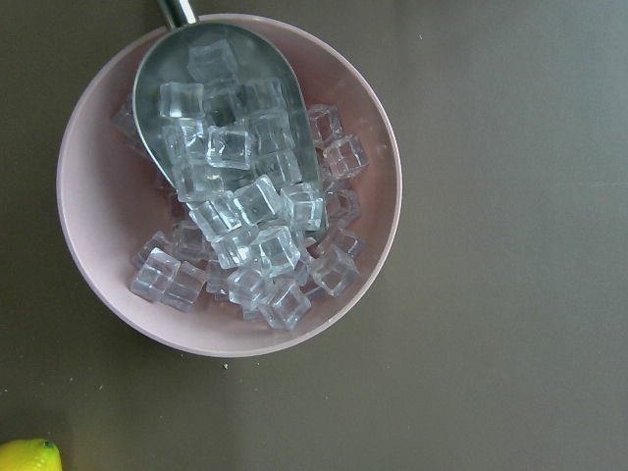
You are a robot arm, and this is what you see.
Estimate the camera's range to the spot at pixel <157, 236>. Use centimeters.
31.2 cm.
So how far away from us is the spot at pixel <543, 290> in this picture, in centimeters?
36.7 cm.
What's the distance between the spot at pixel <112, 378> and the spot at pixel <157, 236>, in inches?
5.0 in.
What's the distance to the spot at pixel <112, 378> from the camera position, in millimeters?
353 mm.
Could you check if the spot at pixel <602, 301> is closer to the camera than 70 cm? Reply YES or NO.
YES.
